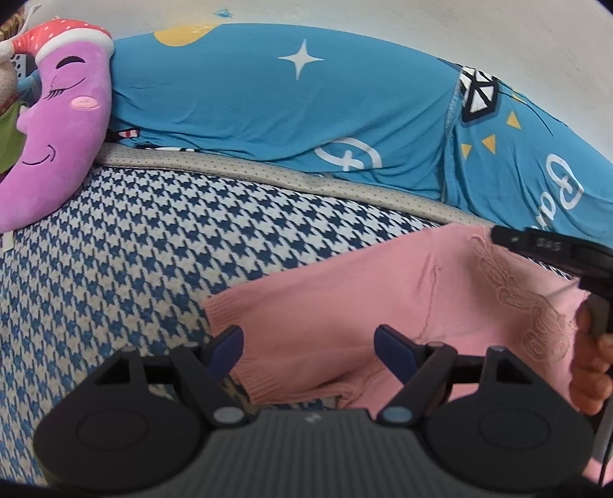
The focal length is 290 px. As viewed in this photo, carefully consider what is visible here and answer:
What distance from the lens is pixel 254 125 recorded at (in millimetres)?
299

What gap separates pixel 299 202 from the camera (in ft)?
0.945

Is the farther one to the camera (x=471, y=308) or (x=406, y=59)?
(x=406, y=59)

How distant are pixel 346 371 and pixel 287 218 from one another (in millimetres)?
155

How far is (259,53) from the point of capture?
25.2 centimetres

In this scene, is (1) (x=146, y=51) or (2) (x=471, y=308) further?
(1) (x=146, y=51)

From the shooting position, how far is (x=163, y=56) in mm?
258

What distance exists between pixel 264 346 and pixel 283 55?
0.953ft

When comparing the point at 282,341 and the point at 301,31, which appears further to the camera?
the point at 301,31

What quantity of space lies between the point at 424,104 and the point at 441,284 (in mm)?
186

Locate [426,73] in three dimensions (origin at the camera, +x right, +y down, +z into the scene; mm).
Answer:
(121, -202, 236)

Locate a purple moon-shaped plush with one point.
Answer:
[57, 126]

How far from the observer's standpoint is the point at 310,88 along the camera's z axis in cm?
26.5

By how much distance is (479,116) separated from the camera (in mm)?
241

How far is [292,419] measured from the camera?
0.187ft

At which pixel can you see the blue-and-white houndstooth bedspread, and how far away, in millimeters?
(115,249), 226 millimeters

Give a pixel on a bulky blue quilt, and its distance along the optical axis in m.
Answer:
[268,107], 0.284 m

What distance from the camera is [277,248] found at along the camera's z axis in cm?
24.6

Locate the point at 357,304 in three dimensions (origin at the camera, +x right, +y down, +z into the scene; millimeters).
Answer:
(32, 30, 203)

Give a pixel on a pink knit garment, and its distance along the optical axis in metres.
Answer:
(345,307), 0.199 metres

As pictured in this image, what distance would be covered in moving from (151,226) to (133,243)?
0.024 meters
